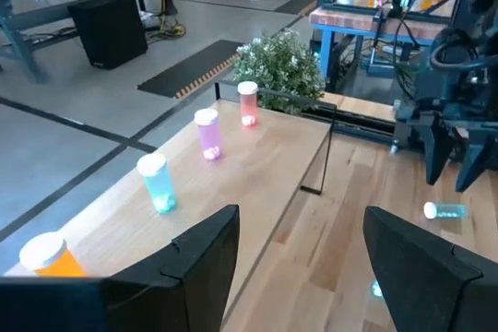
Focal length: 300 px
For it to be horizontally centred in the picture, the white cap seen at (x=43, y=249) would have to travel to the right.
With respect to the white cap seen at (x=43, y=249), the translucent pink bottle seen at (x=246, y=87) is positioned to the right in the frame.
toward the white cap seen at (x=43, y=249), the camera-relative depth direction for the translucent pink bottle: closer
In this shot, the vertical image direction of the translucent pink bottle with respect to the white cap seen at (x=43, y=249) is up.
